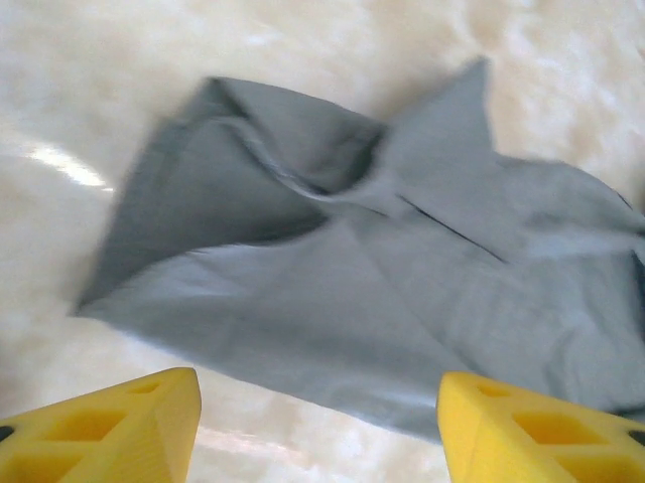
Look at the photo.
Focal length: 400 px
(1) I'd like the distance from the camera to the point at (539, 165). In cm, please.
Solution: about 30.1 cm
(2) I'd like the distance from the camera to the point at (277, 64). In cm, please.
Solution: about 21.4 cm
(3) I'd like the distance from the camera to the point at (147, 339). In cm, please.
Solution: about 19.9 cm
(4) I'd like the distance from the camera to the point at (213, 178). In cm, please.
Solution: about 21.0 cm
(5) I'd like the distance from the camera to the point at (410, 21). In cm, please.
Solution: about 24.2 cm
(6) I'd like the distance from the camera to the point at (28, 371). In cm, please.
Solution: about 19.0 cm
